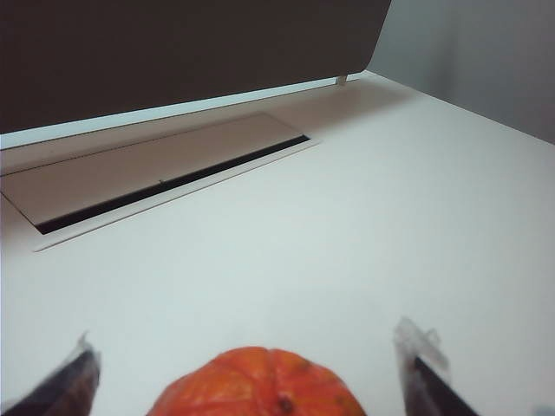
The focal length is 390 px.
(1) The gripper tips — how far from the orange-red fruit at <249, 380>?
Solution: The orange-red fruit at <249, 380> is 0.008 m away.
